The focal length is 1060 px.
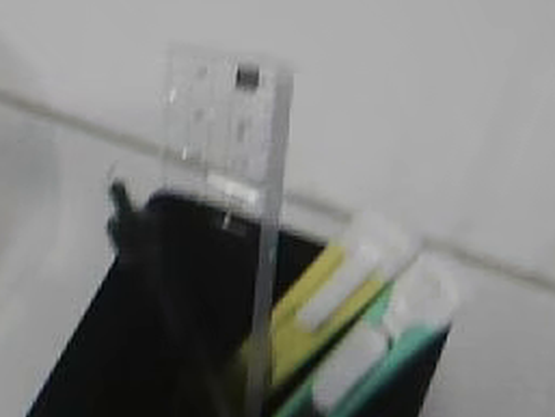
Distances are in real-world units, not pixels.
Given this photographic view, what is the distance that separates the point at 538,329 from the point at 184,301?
0.138 m

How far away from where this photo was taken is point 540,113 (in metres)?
0.396

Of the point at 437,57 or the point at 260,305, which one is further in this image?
the point at 437,57

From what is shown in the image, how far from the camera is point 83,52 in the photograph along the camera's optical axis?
1.331 feet

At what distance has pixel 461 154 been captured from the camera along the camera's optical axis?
384 millimetres

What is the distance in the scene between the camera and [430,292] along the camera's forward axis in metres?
0.230

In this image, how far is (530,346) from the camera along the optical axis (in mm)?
342

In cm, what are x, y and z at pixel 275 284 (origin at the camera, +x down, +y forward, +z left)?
(1.8, 25.5, 0.1)

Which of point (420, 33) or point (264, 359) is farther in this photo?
point (420, 33)

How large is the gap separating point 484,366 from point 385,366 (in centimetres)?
10.7

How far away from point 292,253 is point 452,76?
0.576ft

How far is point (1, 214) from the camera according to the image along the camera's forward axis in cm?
36.3

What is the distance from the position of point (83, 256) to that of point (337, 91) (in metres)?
0.114

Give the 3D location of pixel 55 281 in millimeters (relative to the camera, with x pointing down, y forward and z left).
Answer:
(24, 349, 74)

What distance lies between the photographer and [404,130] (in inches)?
15.32

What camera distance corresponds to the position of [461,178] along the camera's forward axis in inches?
14.90

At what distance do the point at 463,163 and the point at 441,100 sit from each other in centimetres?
2.8

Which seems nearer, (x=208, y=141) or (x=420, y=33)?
(x=208, y=141)

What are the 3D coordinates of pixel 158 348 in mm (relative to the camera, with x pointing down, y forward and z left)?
(35, 262, 30)

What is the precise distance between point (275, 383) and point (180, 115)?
0.071m

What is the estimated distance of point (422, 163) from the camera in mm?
381
